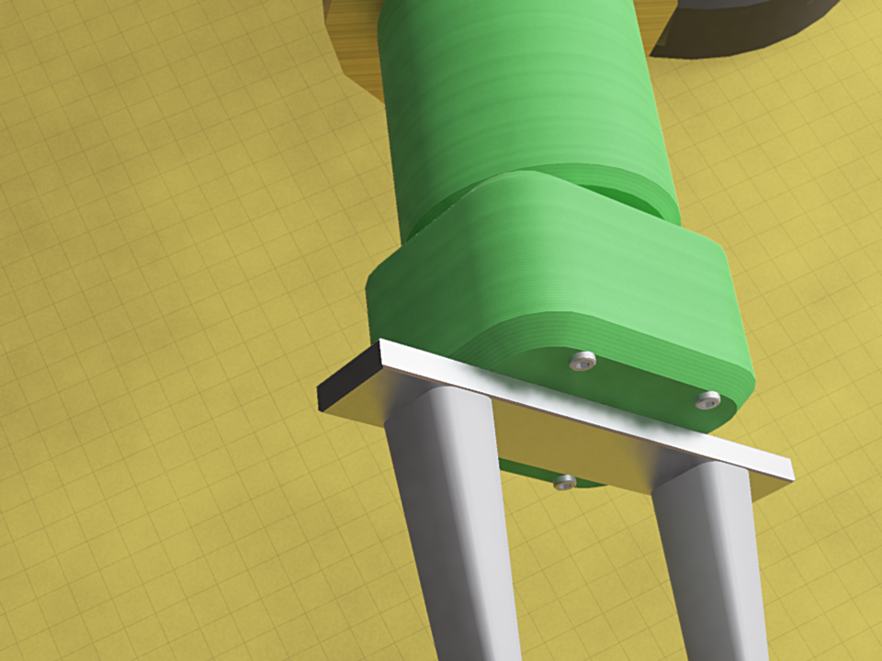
If I'm looking through this camera, how far away is point column 495, row 318 (centimeters)?
28.7

How far does point column 373, row 199 lie from the point of view of this shot (centimeters)?
49.2

Distance from point column 101, row 642 to point column 373, row 199 (centimeters)?
15.7

how far between point column 498, row 37 and point column 356, row 285
Give it in centimeters.
16.4

i need the depth for point column 869, row 431
Give it in centimeters.
46.3

What's the depth to point column 498, row 37 (centimeters)?
32.6

Please tell me the depth of point column 101, row 642 as seen from the camera. Give it in centimeters.
43.1

